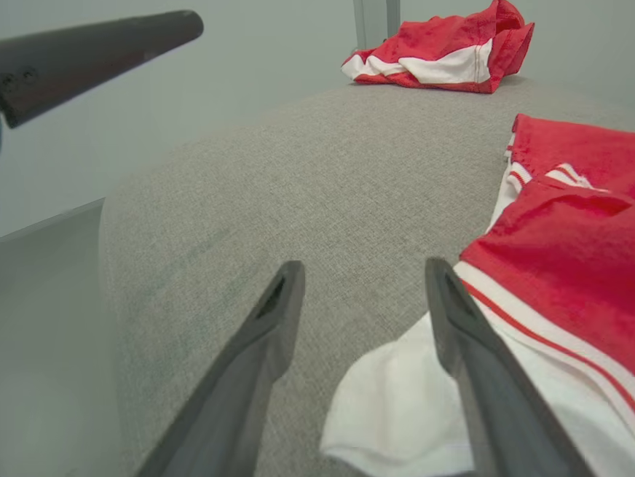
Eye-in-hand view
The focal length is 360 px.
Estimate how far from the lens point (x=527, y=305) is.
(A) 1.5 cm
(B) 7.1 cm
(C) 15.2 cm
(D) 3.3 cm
(C)
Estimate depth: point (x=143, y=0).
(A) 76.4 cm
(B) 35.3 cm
(A)
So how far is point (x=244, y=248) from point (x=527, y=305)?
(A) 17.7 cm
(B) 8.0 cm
(A)
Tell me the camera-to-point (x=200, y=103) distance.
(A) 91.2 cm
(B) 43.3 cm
(A)
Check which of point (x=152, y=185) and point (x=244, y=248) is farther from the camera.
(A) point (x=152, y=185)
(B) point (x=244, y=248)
(A)
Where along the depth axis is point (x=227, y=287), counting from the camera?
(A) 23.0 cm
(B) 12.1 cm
(A)
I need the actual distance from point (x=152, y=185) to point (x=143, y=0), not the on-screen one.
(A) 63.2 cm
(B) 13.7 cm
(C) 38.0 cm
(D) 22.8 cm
(A)
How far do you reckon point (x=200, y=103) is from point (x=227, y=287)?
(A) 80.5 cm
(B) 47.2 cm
(A)
